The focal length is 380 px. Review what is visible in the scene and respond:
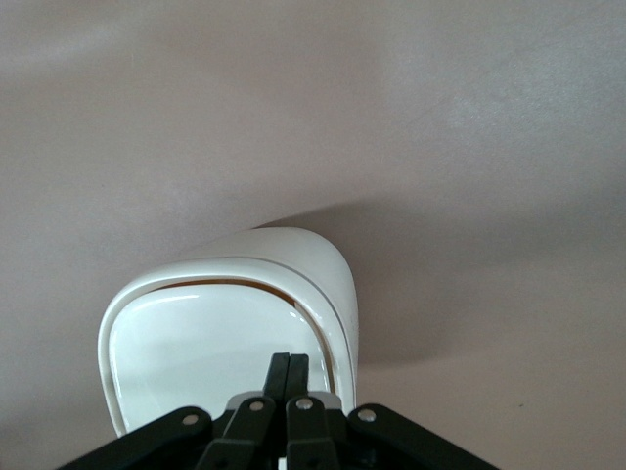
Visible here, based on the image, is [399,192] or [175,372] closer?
[175,372]

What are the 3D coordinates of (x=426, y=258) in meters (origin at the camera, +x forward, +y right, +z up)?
(0.292, 0.085, -0.018)

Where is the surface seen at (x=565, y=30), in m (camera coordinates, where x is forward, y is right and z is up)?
(0.247, 0.164, 0.136)

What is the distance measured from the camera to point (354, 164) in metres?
0.29

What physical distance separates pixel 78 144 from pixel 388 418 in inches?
13.27

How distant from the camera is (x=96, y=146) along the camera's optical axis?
1.039 ft

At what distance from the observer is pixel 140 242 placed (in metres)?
0.33

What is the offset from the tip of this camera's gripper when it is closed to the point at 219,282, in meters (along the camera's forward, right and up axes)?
(0.018, -0.035, 0.032)

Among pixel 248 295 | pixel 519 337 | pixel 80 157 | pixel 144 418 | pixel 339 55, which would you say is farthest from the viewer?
pixel 80 157

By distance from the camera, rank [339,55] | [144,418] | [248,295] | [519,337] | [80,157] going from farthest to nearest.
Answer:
[80,157]
[519,337]
[339,55]
[144,418]
[248,295]

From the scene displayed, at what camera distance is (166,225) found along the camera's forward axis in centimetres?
32.2

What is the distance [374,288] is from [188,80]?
22.0cm

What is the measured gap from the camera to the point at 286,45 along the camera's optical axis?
0.907ft

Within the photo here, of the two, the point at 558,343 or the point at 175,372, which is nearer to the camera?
the point at 175,372

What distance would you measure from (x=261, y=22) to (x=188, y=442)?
27.7 cm

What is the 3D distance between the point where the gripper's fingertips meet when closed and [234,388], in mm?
44

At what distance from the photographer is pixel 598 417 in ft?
0.97

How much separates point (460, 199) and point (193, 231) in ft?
0.71

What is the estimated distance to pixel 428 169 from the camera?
27.9 centimetres

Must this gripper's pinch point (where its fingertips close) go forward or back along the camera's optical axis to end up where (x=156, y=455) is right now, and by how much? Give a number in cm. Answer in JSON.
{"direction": "back", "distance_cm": 6.5}

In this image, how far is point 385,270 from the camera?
29.9 cm

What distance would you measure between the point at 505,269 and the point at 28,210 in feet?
1.35

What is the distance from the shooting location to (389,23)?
0.862 ft

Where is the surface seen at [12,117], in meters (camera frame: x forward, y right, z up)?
(0.323, -0.264, 0.103)

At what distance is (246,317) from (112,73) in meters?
0.25

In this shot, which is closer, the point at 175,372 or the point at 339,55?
the point at 175,372

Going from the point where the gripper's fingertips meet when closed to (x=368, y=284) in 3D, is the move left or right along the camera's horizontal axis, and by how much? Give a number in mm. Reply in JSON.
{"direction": "right", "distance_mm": 51}
